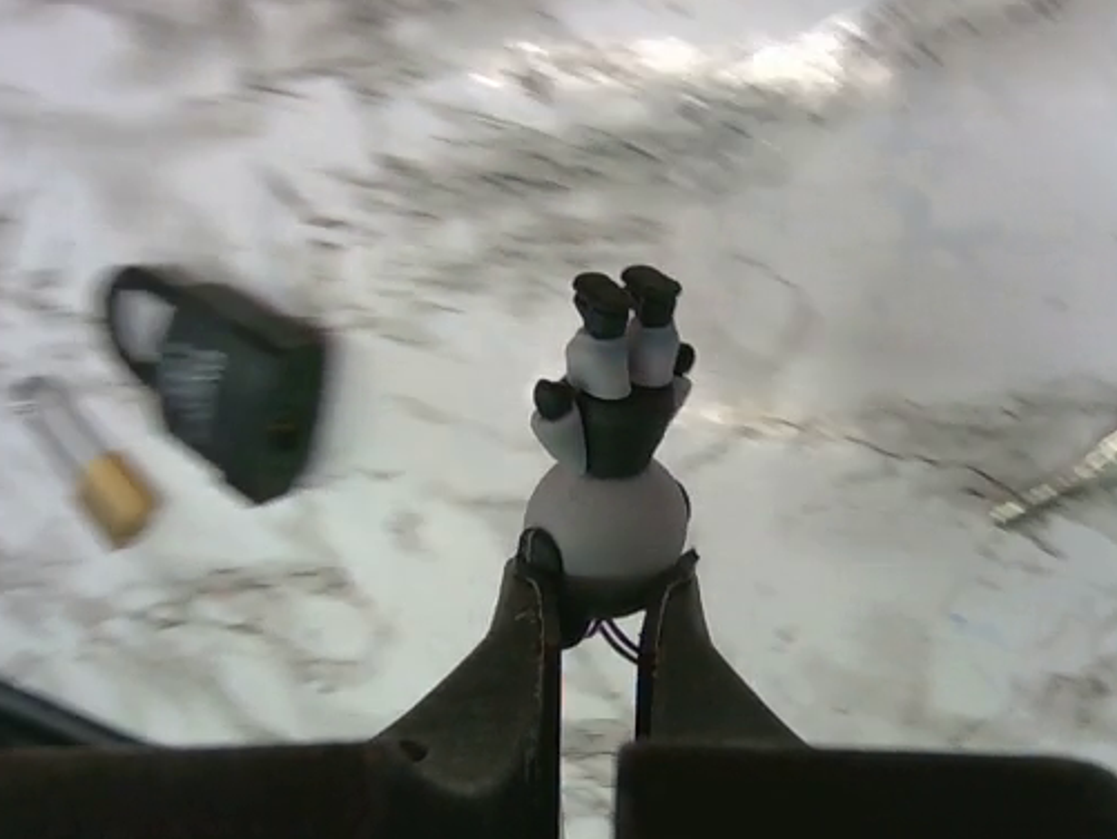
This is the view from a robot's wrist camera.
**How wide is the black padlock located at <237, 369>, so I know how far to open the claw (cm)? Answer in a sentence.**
Side to side, the width of the black padlock located at <237, 369> is about 5.0 cm.

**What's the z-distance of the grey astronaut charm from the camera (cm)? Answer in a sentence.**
The distance from the camera to the grey astronaut charm is 13.0 cm.

